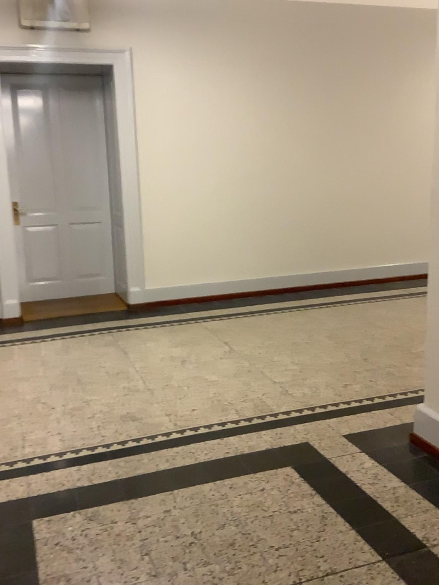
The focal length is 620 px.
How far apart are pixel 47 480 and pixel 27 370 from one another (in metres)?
1.61

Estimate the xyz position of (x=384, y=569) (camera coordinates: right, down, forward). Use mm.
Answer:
(596, 997, 2278)

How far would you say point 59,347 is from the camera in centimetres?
490

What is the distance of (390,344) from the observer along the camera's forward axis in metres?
4.84

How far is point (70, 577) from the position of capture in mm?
2238

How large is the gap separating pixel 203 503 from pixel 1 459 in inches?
43.7

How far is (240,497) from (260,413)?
35.5 inches

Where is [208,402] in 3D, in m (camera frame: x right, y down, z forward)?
(-0.07, 0.67, 3.80)

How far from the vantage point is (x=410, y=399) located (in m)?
3.81

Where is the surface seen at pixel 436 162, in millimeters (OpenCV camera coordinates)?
(1025, -612, 2887)

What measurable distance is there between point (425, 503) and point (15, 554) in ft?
5.50

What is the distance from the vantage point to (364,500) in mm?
2711

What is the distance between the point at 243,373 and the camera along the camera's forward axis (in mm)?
4269

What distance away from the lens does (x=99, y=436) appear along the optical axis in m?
3.37

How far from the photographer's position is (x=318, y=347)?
4.78m

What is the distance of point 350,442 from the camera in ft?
10.7
